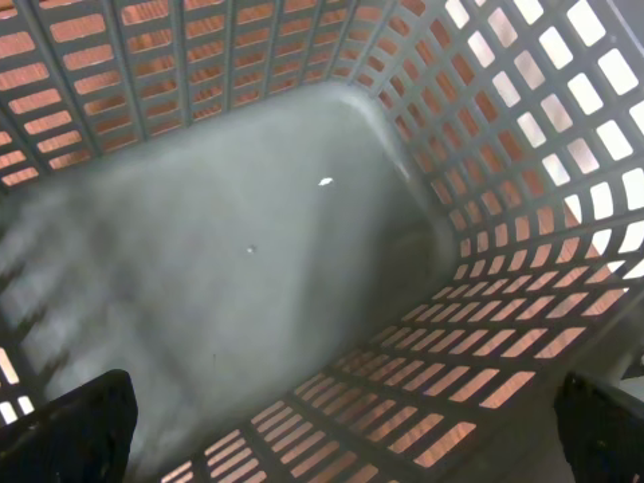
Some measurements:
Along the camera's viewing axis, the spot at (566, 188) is 29.3 centimetres out.
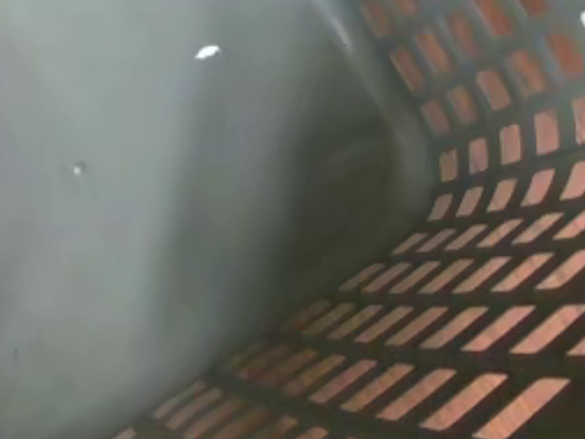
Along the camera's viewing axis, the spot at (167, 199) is 36.1 centimetres out.
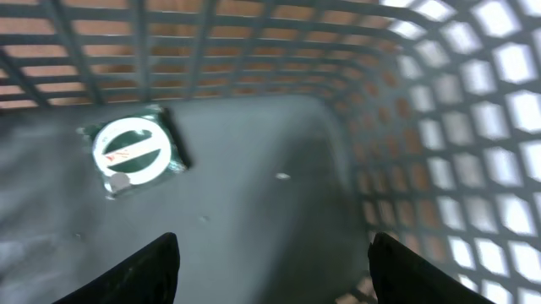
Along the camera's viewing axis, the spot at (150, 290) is 8.2 centimetres out.
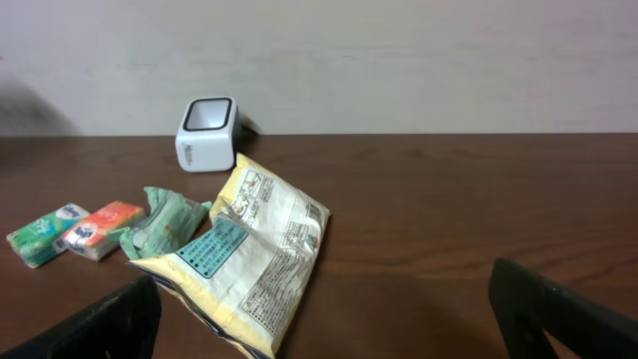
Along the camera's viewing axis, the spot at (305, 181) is 46.9 centimetres out.
